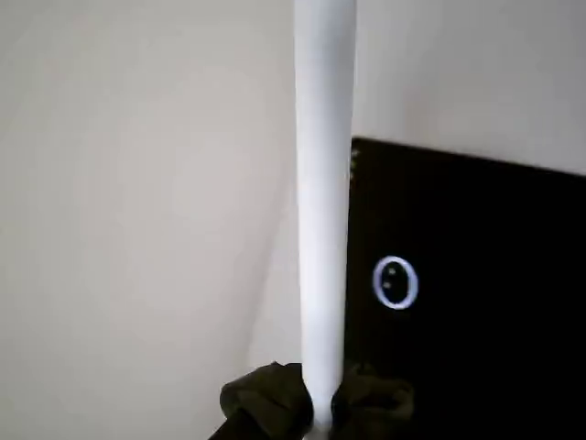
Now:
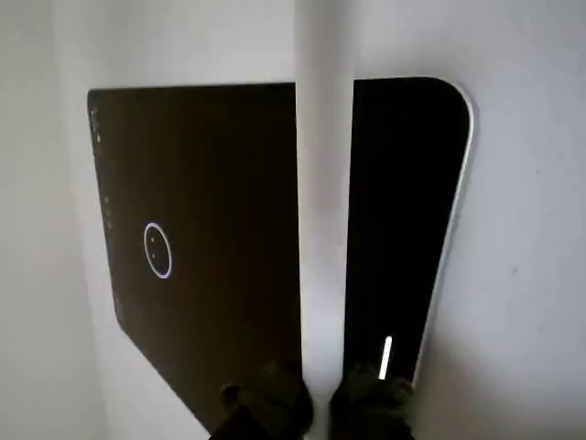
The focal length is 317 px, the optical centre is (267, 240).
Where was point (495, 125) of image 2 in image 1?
out of view
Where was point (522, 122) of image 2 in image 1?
out of view
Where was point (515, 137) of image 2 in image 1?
out of view
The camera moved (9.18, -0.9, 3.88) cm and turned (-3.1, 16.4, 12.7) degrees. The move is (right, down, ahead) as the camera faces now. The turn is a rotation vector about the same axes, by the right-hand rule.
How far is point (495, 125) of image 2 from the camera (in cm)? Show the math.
In image 1: out of view, so can't triangulate
Depth ~ 6.9 cm
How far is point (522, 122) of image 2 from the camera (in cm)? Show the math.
In image 1: out of view, so can't triangulate
Depth ~ 6.6 cm
